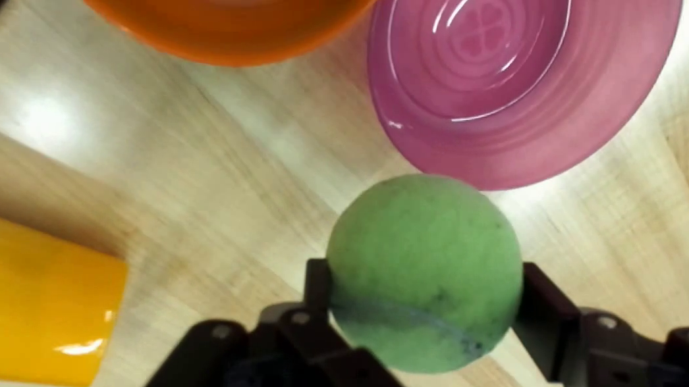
From the orange bowl located at (x=230, y=53) to the orange cup located at (x=13, y=296) it is 13.8 cm.
The real width of the green ball is roughly 5.6 cm.
Relative to the camera, the orange bowl sits at a depth of 15.7 cm.
Checking the green ball against the orange cup, the farther from the camera turns out to be the orange cup.
The distance between the lens and the pink plate is 21.4 cm.
